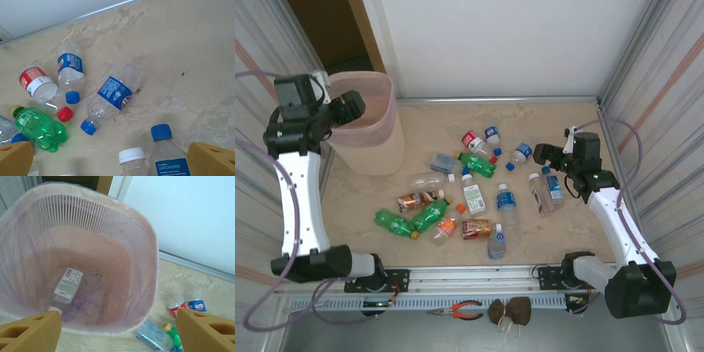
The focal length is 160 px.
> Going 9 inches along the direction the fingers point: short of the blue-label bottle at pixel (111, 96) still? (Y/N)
N
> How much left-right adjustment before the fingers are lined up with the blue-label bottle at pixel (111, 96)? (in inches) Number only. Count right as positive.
0.1
